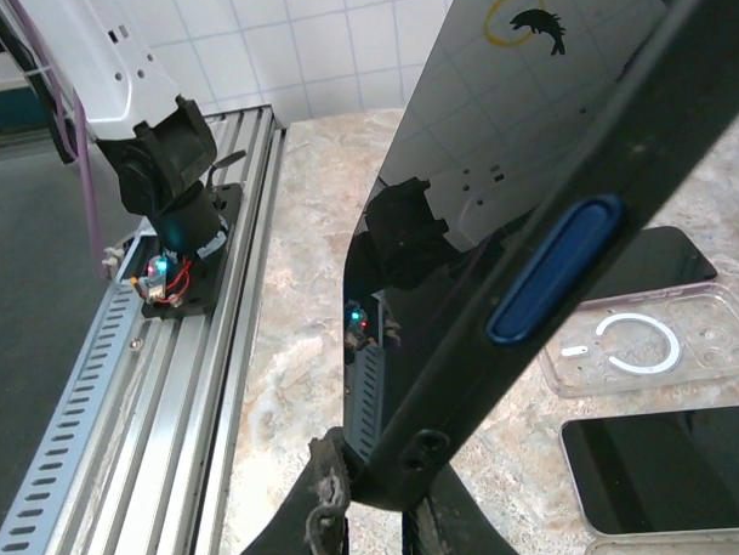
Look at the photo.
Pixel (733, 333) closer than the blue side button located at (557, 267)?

no

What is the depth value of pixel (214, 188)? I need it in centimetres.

Maybe 56.3 cm.

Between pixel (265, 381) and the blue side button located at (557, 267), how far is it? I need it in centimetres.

Close to 34.8 cm.

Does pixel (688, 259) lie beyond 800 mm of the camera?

no

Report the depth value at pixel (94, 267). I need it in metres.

0.513 m or so.

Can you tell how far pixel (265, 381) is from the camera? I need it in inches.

I'd estimate 14.6 in.

